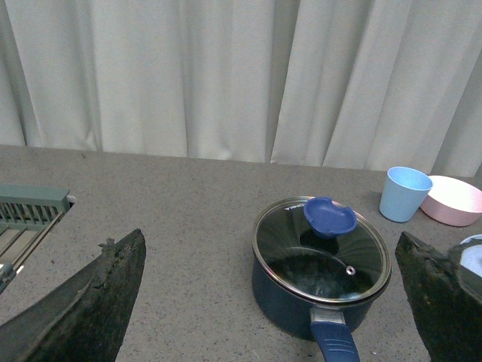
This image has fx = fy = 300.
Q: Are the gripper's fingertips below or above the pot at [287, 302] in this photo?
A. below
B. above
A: B
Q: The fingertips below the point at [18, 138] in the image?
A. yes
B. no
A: A
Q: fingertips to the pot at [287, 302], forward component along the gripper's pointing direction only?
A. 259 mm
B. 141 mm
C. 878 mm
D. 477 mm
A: B
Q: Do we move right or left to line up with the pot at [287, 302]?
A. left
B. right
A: B
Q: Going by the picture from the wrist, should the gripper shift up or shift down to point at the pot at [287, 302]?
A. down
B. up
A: A
